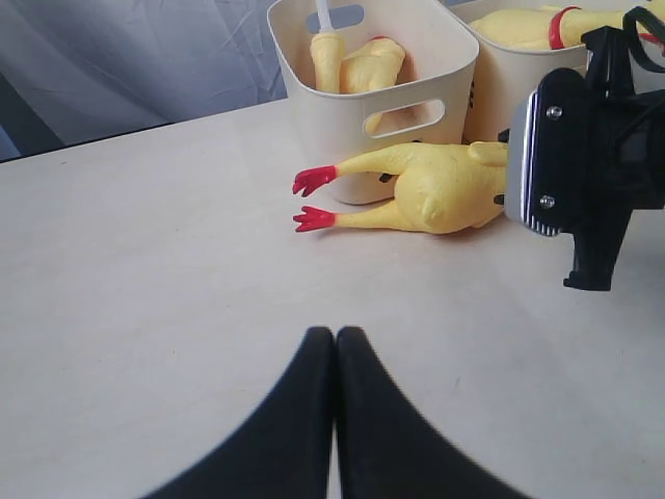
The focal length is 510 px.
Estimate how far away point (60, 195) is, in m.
0.62
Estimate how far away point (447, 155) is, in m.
0.47
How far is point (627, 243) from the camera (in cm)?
48.1
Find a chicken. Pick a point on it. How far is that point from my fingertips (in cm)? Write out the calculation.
Where the fingertips would meet: pixel (338, 362), depth ≈ 12.0 cm
Chicken: pixel (449, 184), depth ≈ 45.0 cm
Forward = object depth - fingertip depth = 45.0 - 12.0 = 33.0 cm
Right of the fingertips ≈ 10.2 cm
Down from the fingertips ≈ -6.8 cm
Distance = √(forward² + right² + down²) = √(33.0² + 10.2² + (-6.8)²) = 35.2 cm
